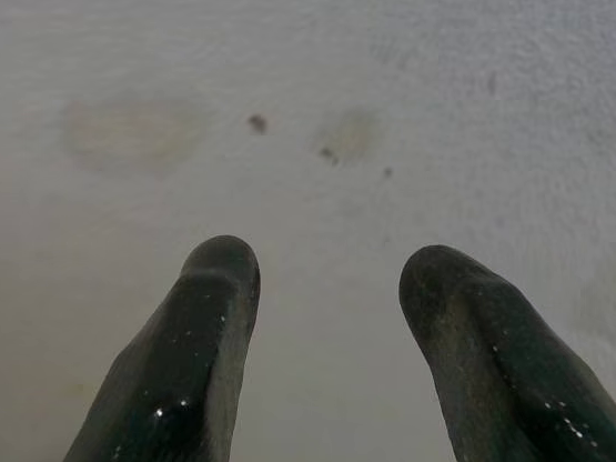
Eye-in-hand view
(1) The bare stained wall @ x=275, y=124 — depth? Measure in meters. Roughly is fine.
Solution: about 0.22m
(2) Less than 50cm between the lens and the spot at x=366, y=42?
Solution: yep
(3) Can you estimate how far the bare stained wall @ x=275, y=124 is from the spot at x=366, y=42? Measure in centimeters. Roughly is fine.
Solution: about 6cm
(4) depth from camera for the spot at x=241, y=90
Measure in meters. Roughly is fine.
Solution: about 0.22m
